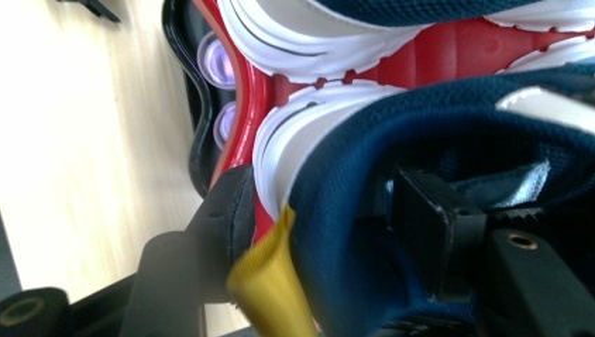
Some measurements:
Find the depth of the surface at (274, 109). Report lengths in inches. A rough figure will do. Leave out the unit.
6
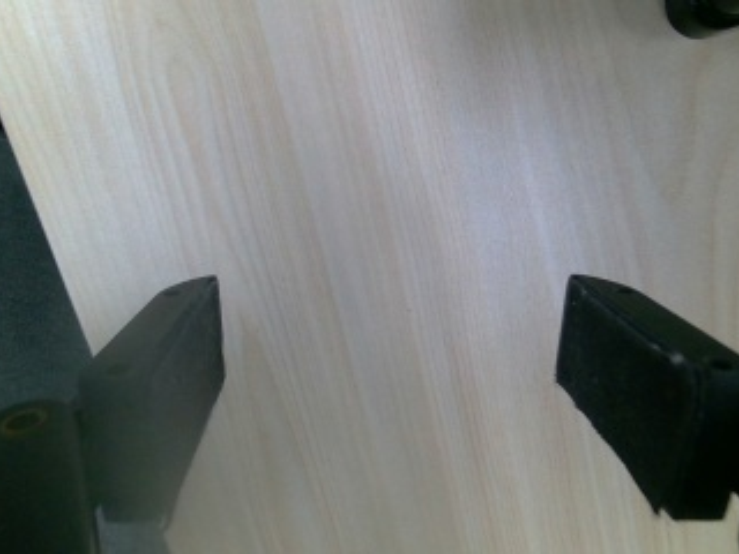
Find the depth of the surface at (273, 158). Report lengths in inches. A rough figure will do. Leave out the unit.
7
